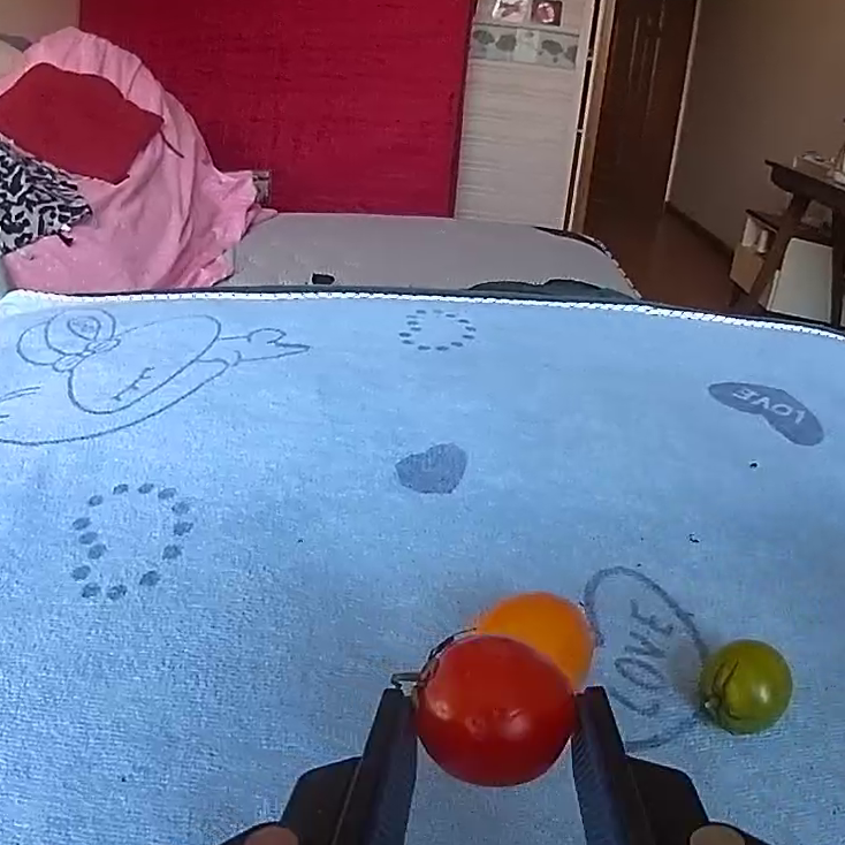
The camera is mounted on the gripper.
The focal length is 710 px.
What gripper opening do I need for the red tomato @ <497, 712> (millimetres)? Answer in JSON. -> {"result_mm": 26}
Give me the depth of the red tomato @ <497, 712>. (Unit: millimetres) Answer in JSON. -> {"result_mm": 111}
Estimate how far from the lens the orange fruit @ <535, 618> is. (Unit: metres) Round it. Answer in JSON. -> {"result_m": 0.20}
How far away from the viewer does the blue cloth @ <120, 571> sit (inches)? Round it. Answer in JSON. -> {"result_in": 9}
